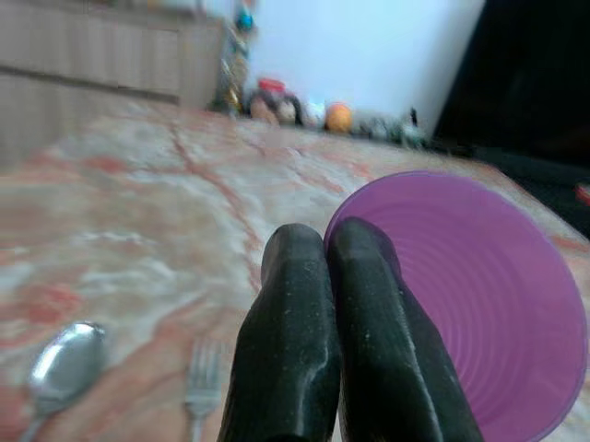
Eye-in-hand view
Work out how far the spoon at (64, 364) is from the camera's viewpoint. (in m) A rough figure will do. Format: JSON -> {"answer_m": 0.24}
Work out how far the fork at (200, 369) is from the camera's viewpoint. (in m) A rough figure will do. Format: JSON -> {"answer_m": 0.27}
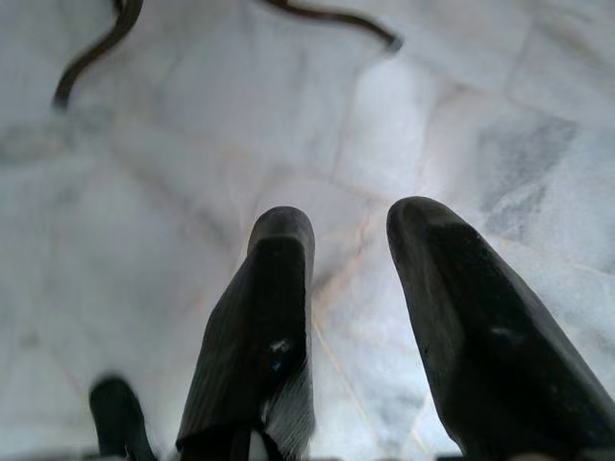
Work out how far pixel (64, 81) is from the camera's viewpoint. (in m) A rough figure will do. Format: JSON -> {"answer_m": 0.70}
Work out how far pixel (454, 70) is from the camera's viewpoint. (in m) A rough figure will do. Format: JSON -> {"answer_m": 0.74}
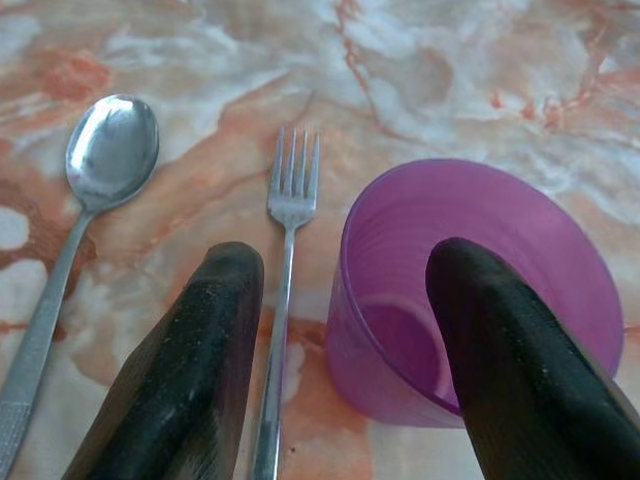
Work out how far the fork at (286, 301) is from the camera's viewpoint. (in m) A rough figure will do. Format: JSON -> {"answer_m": 0.18}
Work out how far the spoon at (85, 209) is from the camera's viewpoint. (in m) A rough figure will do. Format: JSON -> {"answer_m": 0.19}
